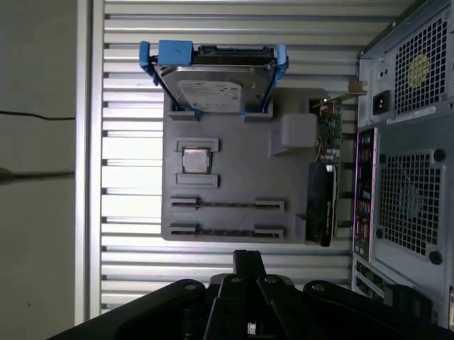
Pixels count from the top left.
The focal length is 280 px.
When the upright expansion card @ 321,206 is spotted before the hard drive during a straight side-to-side glance across the photo, toward which side, left or right, is the glance moving?
left
In pixel coordinates, is x of the ram minus x of the upright expansion card @ 321,206 negative or positive?
negative
